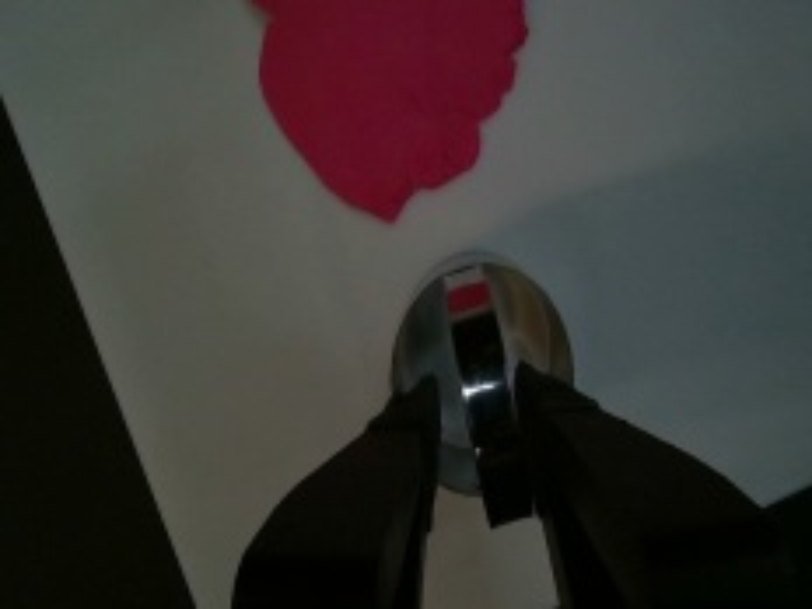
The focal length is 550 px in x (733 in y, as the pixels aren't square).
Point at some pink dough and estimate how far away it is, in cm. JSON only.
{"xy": [397, 26], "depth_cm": 17.5}
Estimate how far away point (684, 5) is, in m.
0.18
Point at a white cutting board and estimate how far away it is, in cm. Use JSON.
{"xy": [673, 155], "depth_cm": 18.6}
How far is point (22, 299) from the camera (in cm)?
18.0
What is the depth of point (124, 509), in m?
0.19
